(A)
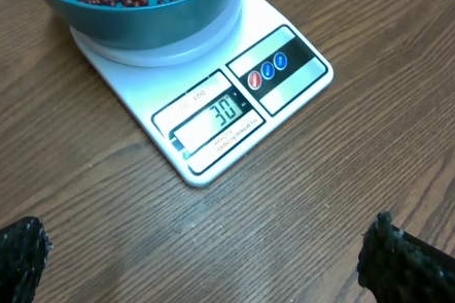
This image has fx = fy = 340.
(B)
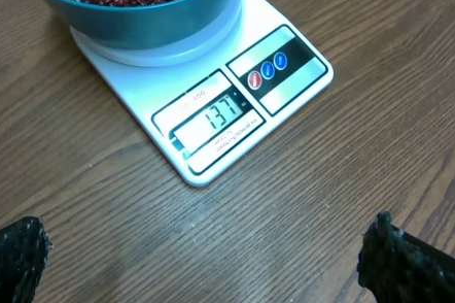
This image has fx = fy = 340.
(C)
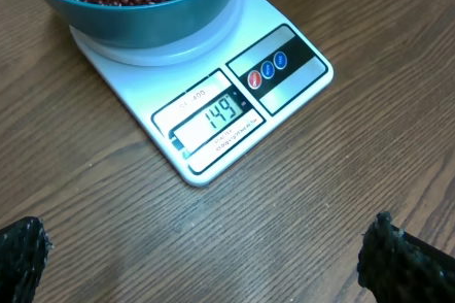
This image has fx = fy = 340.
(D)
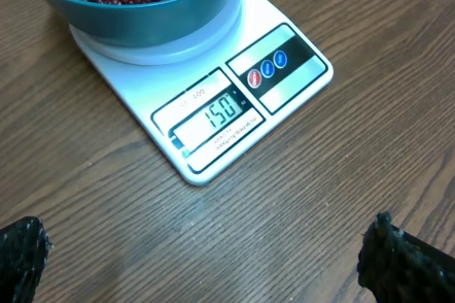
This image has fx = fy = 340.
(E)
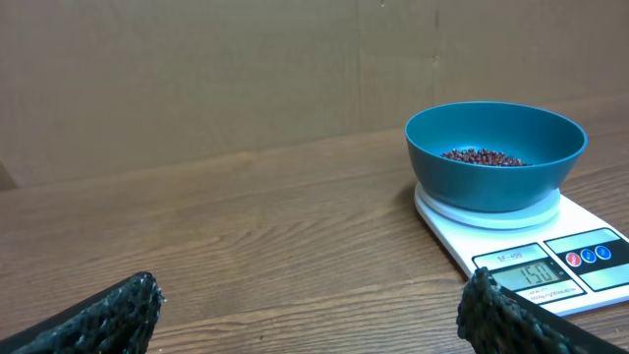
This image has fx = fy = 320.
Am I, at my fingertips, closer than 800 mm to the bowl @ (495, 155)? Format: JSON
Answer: {"estimate": true}
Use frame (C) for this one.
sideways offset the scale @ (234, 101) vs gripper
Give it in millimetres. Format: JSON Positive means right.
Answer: {"right_mm": 19}
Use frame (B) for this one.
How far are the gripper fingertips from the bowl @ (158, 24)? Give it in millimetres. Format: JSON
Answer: {"estimate_mm": 140}
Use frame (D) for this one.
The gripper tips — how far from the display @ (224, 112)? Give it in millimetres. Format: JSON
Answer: {"estimate_mm": 159}
